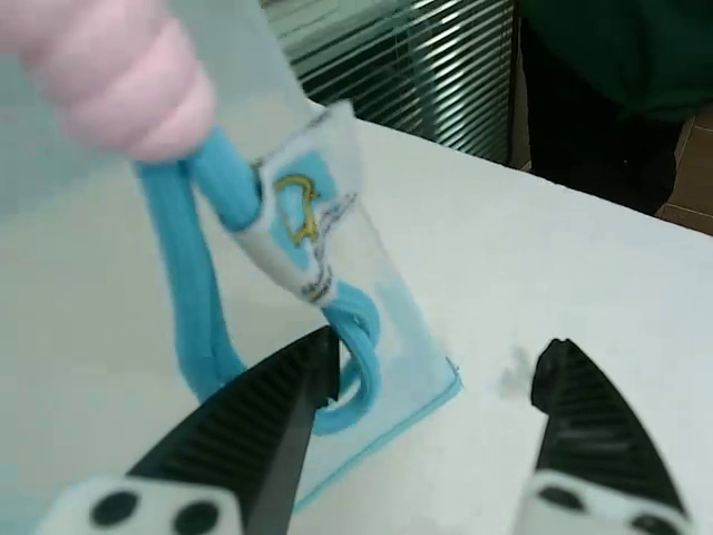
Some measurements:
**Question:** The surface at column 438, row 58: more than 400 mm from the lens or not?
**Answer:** yes

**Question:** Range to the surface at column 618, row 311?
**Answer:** about 324 mm

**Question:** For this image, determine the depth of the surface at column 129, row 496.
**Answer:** about 64 mm

